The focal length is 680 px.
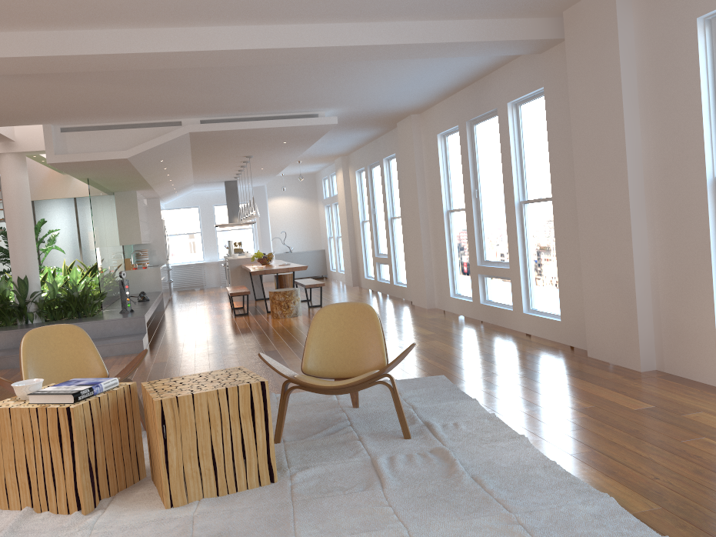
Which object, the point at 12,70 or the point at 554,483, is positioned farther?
the point at 12,70

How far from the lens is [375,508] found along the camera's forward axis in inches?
116

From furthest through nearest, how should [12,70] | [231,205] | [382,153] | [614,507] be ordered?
[231,205] → [382,153] → [12,70] → [614,507]

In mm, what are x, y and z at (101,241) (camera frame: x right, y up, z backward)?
(-3894, 415, -10297)

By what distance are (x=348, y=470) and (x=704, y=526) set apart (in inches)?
63.6

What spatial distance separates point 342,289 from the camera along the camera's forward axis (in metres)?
13.8

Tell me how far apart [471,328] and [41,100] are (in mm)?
4982

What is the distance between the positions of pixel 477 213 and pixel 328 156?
637cm

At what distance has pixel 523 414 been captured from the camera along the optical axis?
165 inches

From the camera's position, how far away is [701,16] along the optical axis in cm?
424

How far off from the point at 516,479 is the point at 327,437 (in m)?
1.24

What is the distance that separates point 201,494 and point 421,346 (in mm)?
3793

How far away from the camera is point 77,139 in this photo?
25.8 feet

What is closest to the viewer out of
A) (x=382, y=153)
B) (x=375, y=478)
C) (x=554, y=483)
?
(x=554, y=483)

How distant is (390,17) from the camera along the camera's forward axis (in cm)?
520

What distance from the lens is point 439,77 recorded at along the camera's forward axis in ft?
23.4

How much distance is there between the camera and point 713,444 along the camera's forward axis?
3.42m

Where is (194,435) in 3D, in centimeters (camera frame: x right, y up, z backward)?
(-77, -79, -321)

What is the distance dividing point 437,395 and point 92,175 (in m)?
6.59

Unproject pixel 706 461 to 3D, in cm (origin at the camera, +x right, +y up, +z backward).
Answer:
(162, -90, -321)

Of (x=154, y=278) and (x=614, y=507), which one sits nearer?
(x=614, y=507)

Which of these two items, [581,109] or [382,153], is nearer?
[581,109]

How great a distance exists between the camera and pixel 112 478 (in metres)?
3.37
